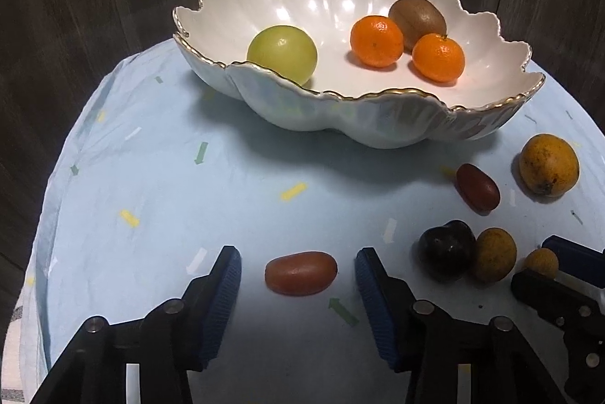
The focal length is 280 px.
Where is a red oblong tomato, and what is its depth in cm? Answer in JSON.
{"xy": [302, 273], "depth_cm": 11.0}
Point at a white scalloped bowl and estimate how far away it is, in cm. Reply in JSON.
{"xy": [384, 127], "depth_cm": 11.5}
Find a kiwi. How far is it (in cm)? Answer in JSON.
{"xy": [417, 15], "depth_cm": 21.2}
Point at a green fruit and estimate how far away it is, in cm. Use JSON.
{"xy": [282, 54], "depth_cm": 16.2}
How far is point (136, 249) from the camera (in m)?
0.124
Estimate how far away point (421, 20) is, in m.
0.211
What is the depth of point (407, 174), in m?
0.159
